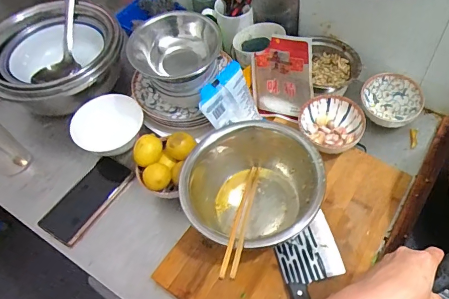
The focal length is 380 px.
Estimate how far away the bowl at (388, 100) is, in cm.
75.7
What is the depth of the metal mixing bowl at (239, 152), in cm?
60.7
